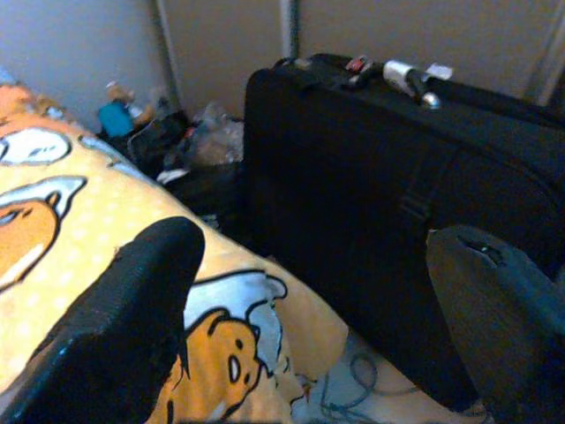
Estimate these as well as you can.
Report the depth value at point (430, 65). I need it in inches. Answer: Looks like 31.3 inches.
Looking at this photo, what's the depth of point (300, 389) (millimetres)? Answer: Roughly 468 millimetres from the viewpoint.
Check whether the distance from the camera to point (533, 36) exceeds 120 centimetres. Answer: no
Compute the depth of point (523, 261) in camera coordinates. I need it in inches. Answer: It's roughly 2.8 inches from the lens.
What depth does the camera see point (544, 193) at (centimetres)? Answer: The depth is 45.1 centimetres.
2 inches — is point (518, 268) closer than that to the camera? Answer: no
